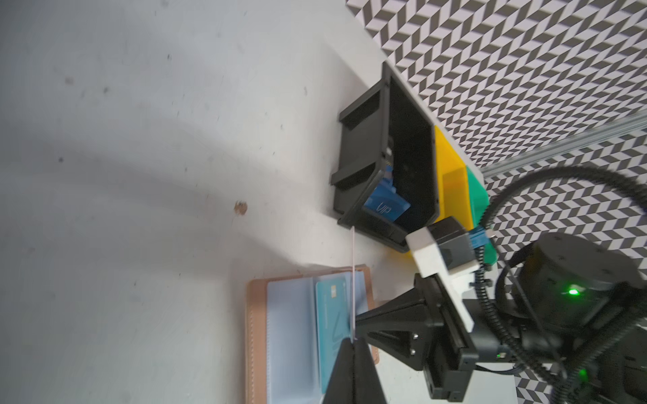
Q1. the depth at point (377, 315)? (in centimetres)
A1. 23.3 cm.

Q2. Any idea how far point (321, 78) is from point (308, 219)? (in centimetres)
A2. Roughly 18.8 cm in a straight line.

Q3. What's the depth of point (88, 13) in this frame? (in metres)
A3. 0.151 m from the camera.

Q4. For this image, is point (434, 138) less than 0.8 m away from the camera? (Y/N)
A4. Y

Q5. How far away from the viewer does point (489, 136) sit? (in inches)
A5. I'd estimate 27.4 in.

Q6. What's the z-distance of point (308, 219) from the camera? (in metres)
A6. Roughly 0.242 m from the viewpoint.

